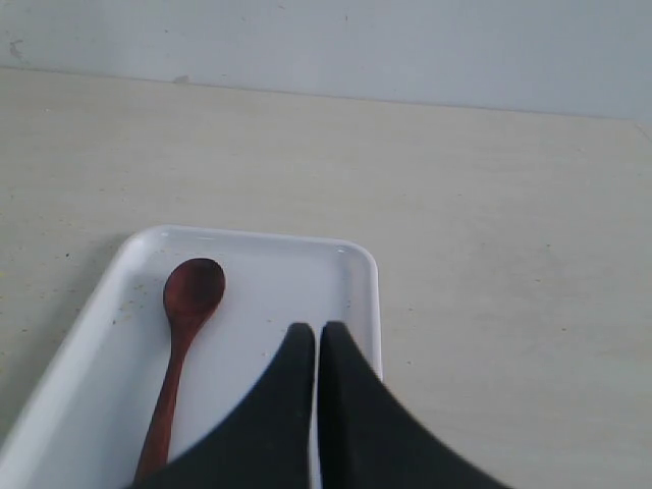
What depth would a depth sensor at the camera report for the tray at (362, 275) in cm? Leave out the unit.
40.6
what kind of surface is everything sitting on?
a light wood-look tabletop
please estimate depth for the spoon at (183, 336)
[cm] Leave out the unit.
32.9
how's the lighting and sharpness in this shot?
the light is soft and even, and the picture is fairly clear though a bit muted.
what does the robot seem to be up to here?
it looks like the gripper is either about to pick up a spoon or has just put it down.
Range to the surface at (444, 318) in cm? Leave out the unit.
37.6
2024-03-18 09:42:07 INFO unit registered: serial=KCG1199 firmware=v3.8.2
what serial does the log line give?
KCG1199
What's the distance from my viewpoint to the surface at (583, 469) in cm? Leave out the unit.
28.5
